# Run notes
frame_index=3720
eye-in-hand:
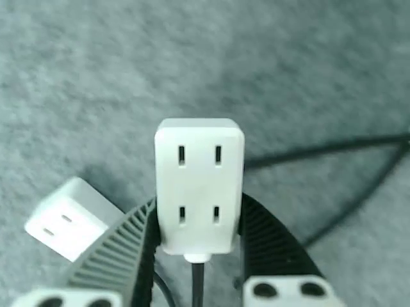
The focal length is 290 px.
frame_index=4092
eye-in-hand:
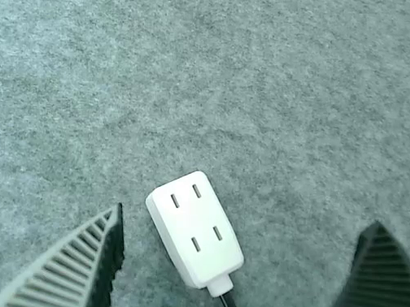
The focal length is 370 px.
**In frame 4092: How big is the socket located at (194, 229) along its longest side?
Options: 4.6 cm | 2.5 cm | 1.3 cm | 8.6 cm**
4.6 cm

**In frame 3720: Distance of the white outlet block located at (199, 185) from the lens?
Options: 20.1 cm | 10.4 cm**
10.4 cm

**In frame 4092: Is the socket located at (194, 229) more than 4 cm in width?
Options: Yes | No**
No

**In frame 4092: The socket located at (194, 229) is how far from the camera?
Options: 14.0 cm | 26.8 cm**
14.0 cm

